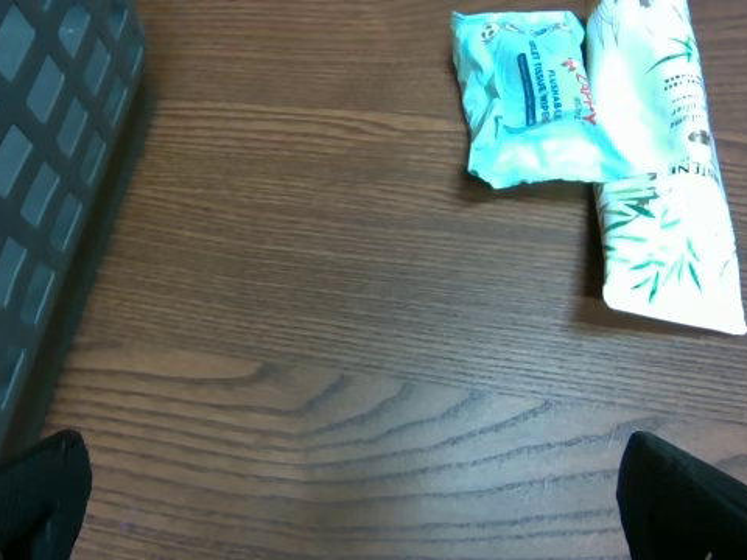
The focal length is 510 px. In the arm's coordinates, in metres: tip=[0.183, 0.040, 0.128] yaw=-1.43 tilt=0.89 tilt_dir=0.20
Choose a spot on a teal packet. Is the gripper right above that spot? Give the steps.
Teal packet: pixel (539, 139)
Where the gripper would land: (368, 490)
Error right in the picture ≈ 0.088 m
Error up in the picture ≈ 0.161 m
Picture right, in the arm's axes = (cos(yaw), sin(yaw)) = (cos(-1.43), sin(-1.43)) = (0.140, -0.990)
Picture up, in the arm's axes = (-sin(yaw), cos(yaw)) = (0.990, 0.140)
Move = error right × picture right + error up × picture up = 0.088 × (0.140, -0.990) + 0.161 × (0.990, 0.140) = (0.172, -0.065) m
Target = tip + move = (0.183, 0.040) + (0.172, -0.065) = (0.355, -0.025) m
Length of the move = √(0.172² + (-0.065)²) = 0.184 m
Lined up (within 0.02 m)? 0.184 ≥ 0.02, so no
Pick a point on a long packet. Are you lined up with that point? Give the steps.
Long packet: pixel (671, 254)
Where the gripper would land: (368, 490)
Error right in the picture ≈ 0.138 m
Error up in the picture ≈ 0.097 m
Picture right, in the arm's axes = (cos(yaw), sin(yaw)) = (cos(-1.43), sin(-1.43)) = (0.140, -0.990)
Picture up, in the arm's axes = (-sin(yaw), cos(yaw)) = (0.990, 0.140)
Move = error right × picture right + error up × picture up = 0.138 × (0.140, -0.990) + 0.097 × (0.990, 0.140) = (0.115, -0.123) m
Target = tip + move = (0.183, 0.040) + (0.115, -0.123) = (0.298, -0.083) m
Length of the move = √(0.115² + (-0.123)²) = 0.168 m
Lined up (within 0.02 m)? 0.168 ≥ 0.02, so no
